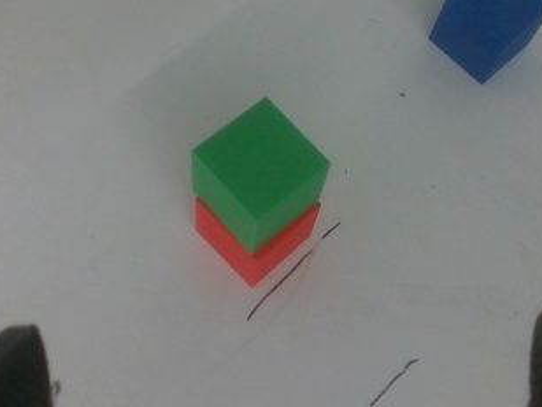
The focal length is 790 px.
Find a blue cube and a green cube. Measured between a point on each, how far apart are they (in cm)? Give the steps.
Blue cube: pixel (499, 6), depth ≈ 51.9 cm
Green cube: pixel (260, 167), depth ≈ 37.7 cm
Gap in the image plane ≈ 18.7 cm
Depth gap = 51.9 − 37.7 = 14.2 cm
Straight-line distance = √(gap in the image plane² + depth gap²) = √(18.7² + 14.2²) = 23.5 cm
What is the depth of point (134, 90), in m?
0.543
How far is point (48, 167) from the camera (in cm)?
51.2
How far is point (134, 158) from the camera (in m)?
0.519
